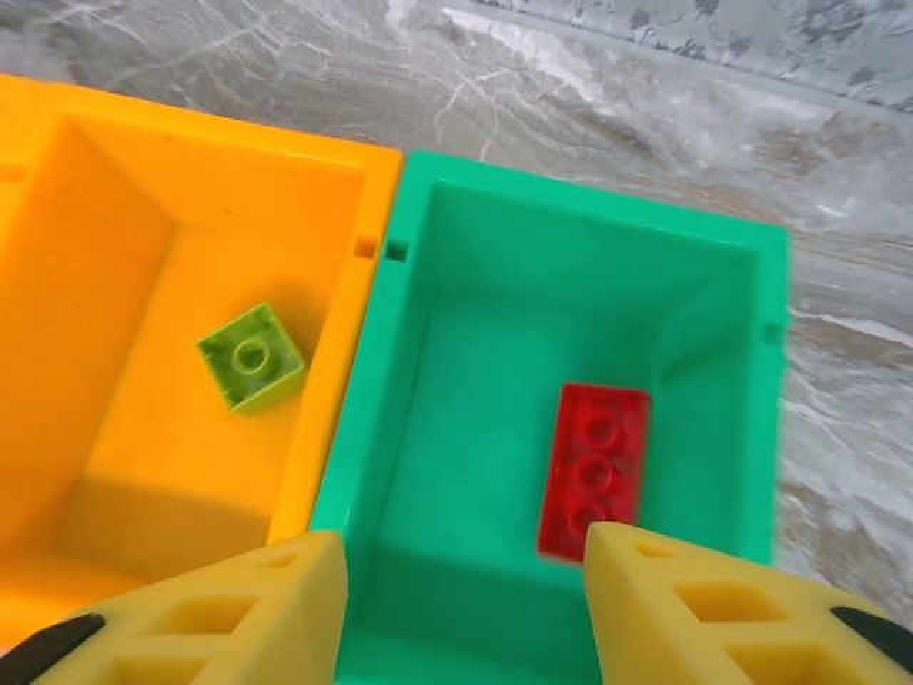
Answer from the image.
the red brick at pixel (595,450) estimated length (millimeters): 63
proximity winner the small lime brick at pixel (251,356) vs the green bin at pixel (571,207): green bin
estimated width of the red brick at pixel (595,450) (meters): 0.032
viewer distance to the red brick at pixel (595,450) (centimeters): 20.2
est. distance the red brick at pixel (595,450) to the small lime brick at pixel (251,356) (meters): 0.135
